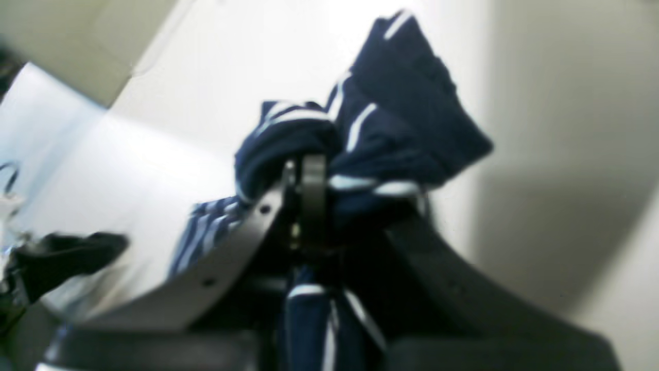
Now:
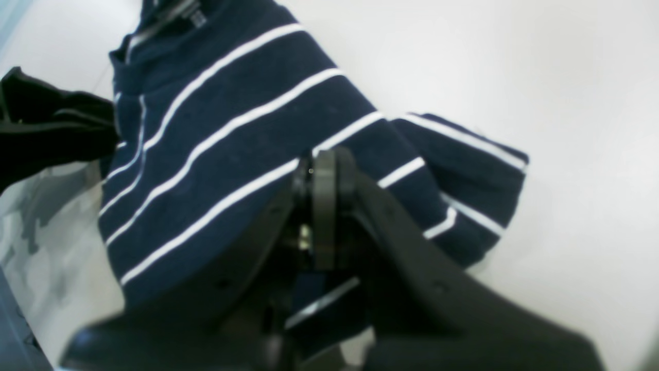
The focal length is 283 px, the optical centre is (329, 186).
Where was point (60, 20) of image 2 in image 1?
[115, 153]
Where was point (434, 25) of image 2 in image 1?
[325, 95]
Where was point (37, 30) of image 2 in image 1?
[98, 163]
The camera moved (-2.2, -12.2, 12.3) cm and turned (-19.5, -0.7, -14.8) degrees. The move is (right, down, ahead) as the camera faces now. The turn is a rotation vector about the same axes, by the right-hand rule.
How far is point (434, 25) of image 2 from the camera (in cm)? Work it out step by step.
Match in image 1: (325, 95)
Lens distortion: small
With the camera's turn undone = (325, 95) rotated by (19.5, 0.7, 14.8) degrees = (370, -26)
Disparity in x = 370 - 434 = -64 px
Pixels from centre = 370 - 329 = 41 px
Depth = (focal length · move right - pixels from centre · move ahead) / disparity = (283 · (-2.2) - 41 · 12.3) / (-64) = (-622.6 - 504.3) / (-64) = -1126.9 / (-64) = 17.6 cm
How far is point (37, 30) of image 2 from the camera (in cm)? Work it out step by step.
Match in image 1: (98, 163)
Lens distortion: too large to triangulate
Depth by eye ≈ 31.9 cm
